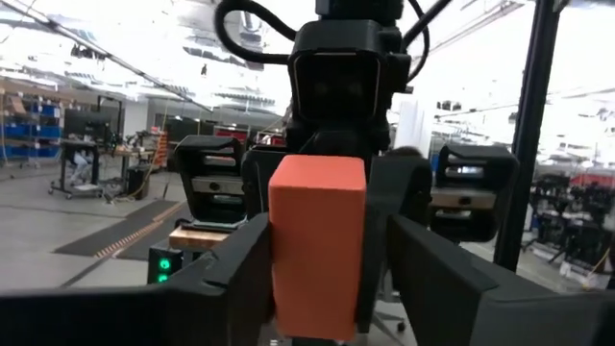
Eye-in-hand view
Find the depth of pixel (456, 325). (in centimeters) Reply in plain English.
Measured from the camera, pixel (456, 325) is 6.6 cm away.
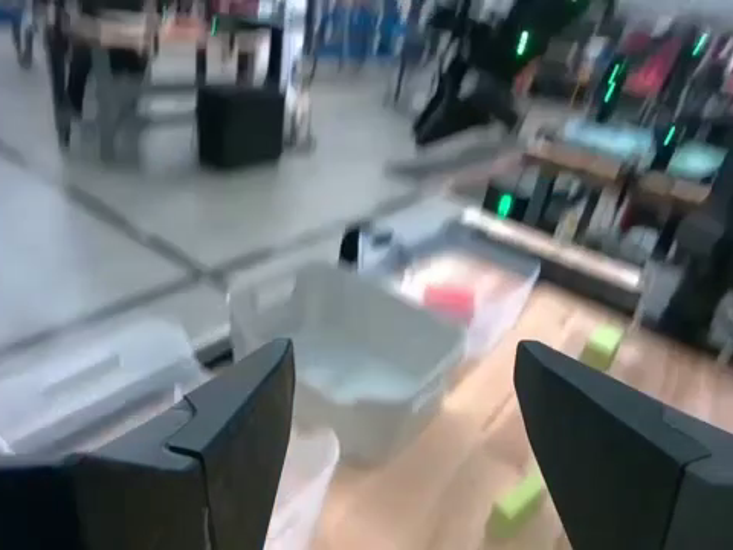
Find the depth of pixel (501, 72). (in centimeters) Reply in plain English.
Measured from the camera, pixel (501, 72) is 44.0 cm away.
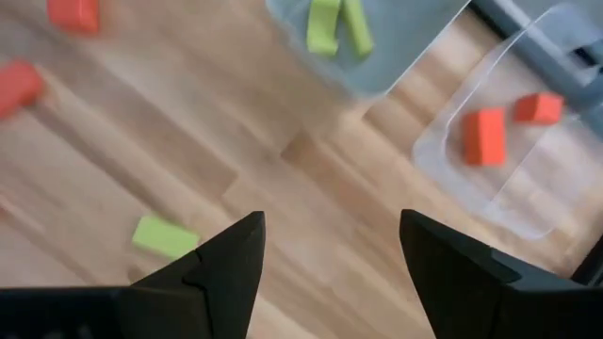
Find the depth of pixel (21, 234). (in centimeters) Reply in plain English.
Measured from the camera, pixel (21, 234) is 31.3 cm away.
